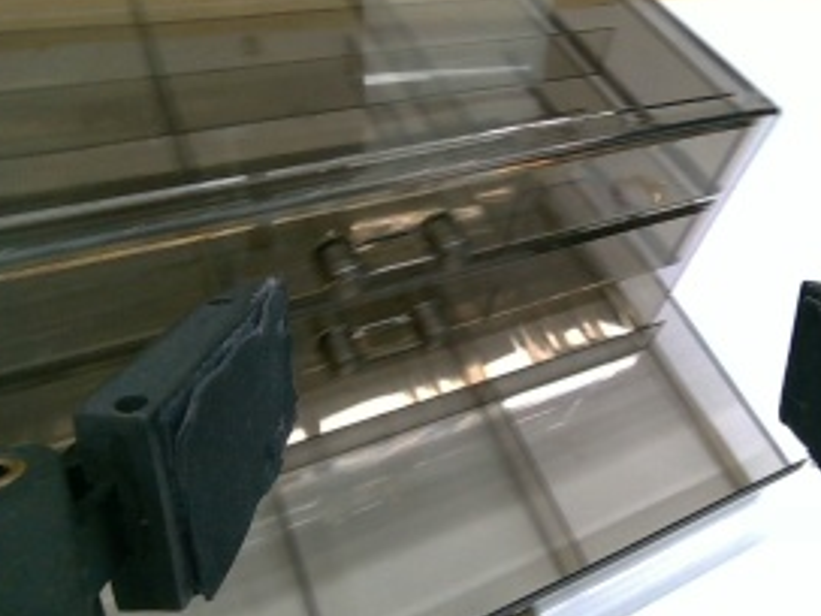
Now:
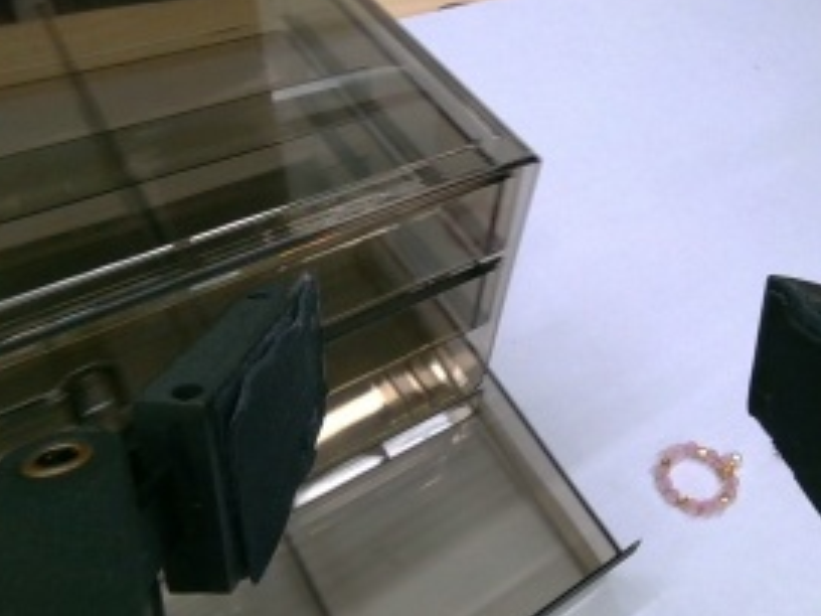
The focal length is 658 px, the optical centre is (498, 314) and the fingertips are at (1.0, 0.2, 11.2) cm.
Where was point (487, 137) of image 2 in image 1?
[733, 88]
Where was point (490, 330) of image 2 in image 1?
[678, 269]
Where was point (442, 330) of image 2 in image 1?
[628, 266]
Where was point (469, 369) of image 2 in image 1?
[650, 304]
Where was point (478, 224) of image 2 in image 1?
[697, 168]
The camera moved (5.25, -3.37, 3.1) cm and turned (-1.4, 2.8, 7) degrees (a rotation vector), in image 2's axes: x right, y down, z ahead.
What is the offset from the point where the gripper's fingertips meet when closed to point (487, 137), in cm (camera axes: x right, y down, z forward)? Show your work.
Match in image 1: (733, 88)
Lens distortion: small
Corrected for the turn = (733, 88) rotated by (1.4, -2.8, -7) degrees = (670, 49)
Shift in x = 670 - 487 = 183 px
Pixels from centre = 670 - 498 = 172 px
Depth = (focal length × move right - pixels from centre × move ahead) / shift = (658 × 5.25 - 172 × 3.1) / 183 = (3454.5 - 533.2) / 183 = 2921.3 / 183 = 16.0 cm
Right of the camera = (x - centre x) × depth / focal length = (487 - 498) × 16.0 / 658 = -0.3 cm
Down from the camera = (y - centre y) × depth / focal length = (137 - 314) × 16.0 / 658 = -4.3 cm
Offset = (right, down, depth) - fingertips = (-0.3, -4.3, 16.0) - (1.0, 0.2, 11.2) = (-1.3, -4.5, 4.8) cm
Between the fingers? no
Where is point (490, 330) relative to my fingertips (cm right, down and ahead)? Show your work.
Match in image 1: (678, 269)
Lens distortion: small
Corrected for the turn = (678, 269) rotated by (1.4, -2.8, -7) degrees = (637, 234)
Shift in x = 637 - 490 = 147 px
Pixels from centre = 637 - 498 = 139 px
Depth = (focal length × move right - pixels from centre × move ahead) / shift = (658 × 5.25 - 139 × 3.1) / 147 = (3454.5 - 430.9) / 147 = 3023.6 / 147 = 20.6 cm
Right of the camera = (x - centre x) × depth / focal length = (490 - 498) × 20.6 / 658 = -0.3 cm
Down from the camera = (y - centre y) × depth / focal length = (330 - 314) × 20.6 / 658 = 0.5 cm
Offset = (right, down, depth) - fingertips = (-0.3, 0.5, 20.6) - (1.0, 0.2, 11.2) = (-1.3, 0.3, 9.4) cm
Between the fingers? no
